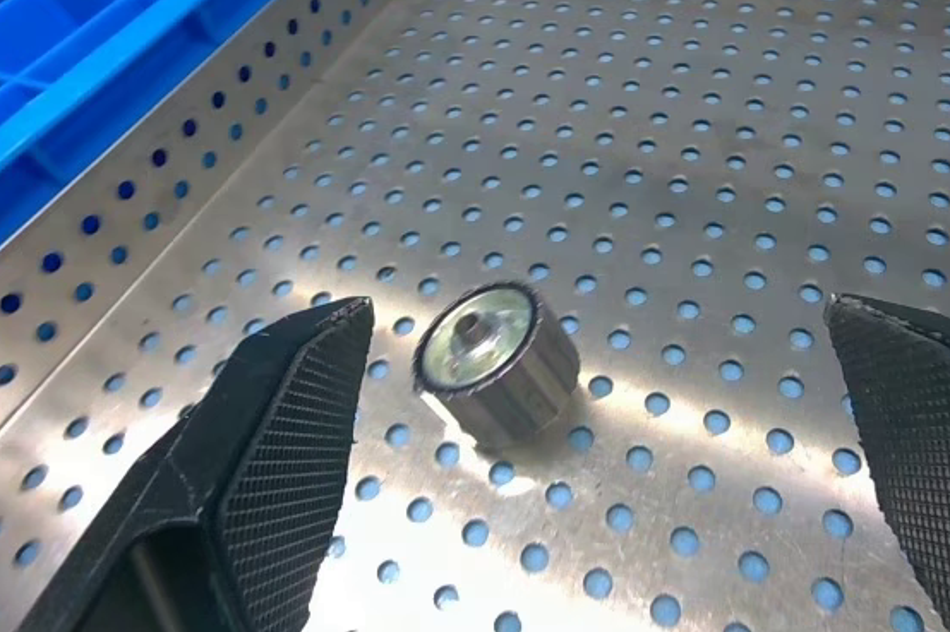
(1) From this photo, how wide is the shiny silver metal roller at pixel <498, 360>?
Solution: 3.9 centimeters
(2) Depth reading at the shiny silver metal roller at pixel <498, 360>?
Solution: 15.8 centimeters
